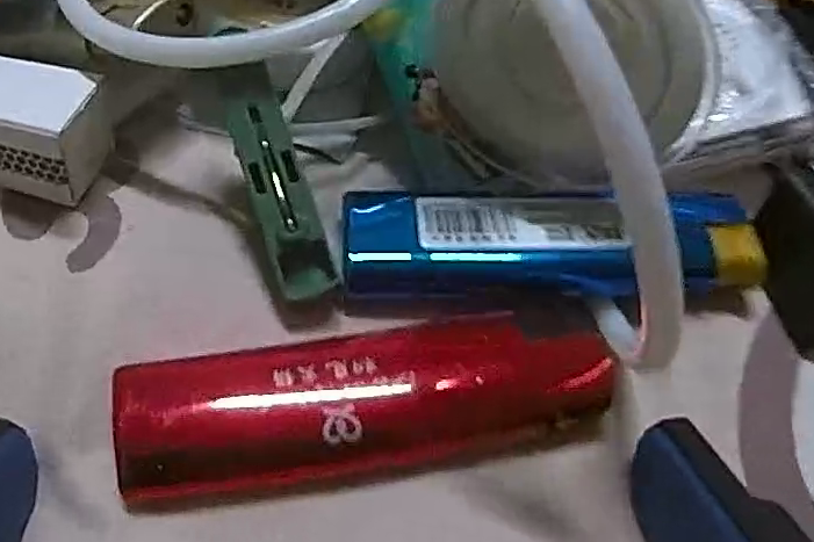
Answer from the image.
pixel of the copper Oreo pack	not found
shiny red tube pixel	[361, 410]
